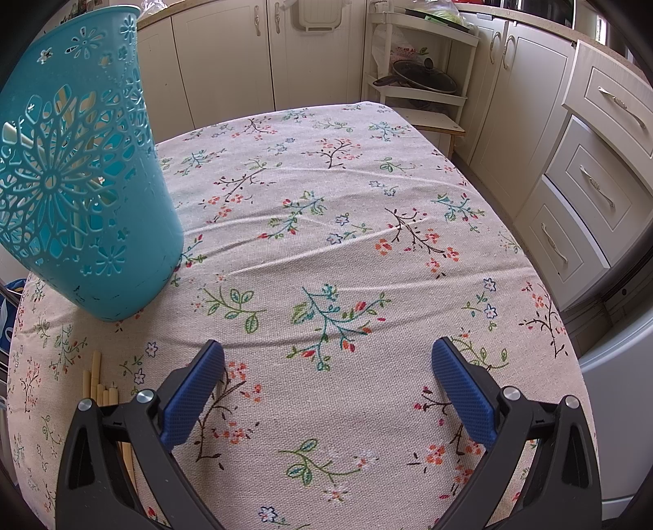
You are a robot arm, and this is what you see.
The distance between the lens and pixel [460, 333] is 11.9 cm.
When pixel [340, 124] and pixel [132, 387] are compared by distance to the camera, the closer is pixel [132, 387].
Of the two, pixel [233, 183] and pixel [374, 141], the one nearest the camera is pixel [233, 183].
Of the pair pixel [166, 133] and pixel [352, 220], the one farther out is pixel [166, 133].
